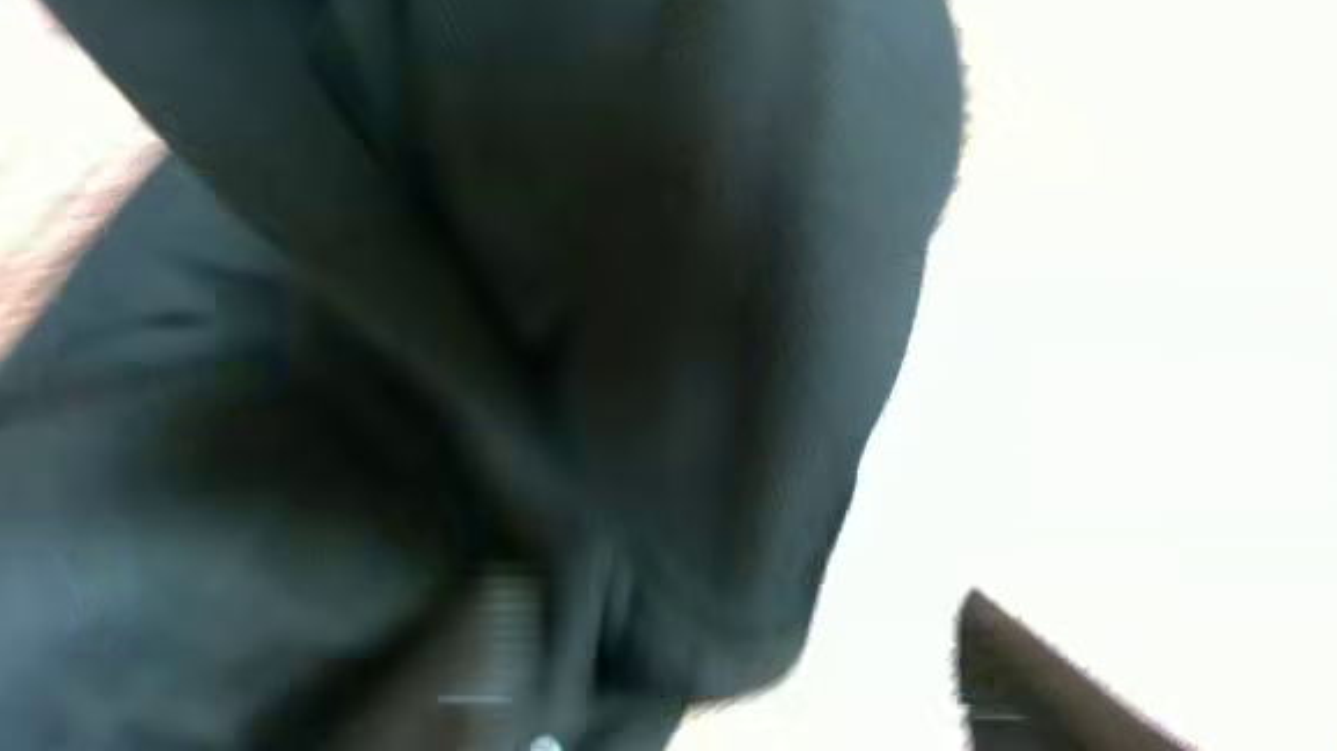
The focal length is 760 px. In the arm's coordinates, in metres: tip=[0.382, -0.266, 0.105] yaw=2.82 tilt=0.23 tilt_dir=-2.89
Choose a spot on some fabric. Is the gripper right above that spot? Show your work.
Fabric: pixel (469, 334)
Where the gripper would land: (654, 329)
Error right in the image ~ -0.045 m
Error up in the image ~ 0.004 m
Image right, in the arm's axes = (cos(yaw), sin(yaw)) = (cos(2.82), sin(2.82)) = (-0.949, 0.316)
Image up, in the arm's axes = (-sin(yaw), cos(yaw)) = (-0.316, -0.949)
Move = error right * image right + error up * image up = -0.045 * (-0.949, 0.316) + 0.004 * (-0.316, -0.949) = (0.041, -0.018) m
Goal = tip + move = (0.382, -0.266) + (0.041, -0.018) = (0.423, -0.284) m
Distance to move = sqrt(0.041**2 + (-0.018)**2) = 0.045 m
Lined up (within 0.02 m)? 0.045 >= 0.02, so no
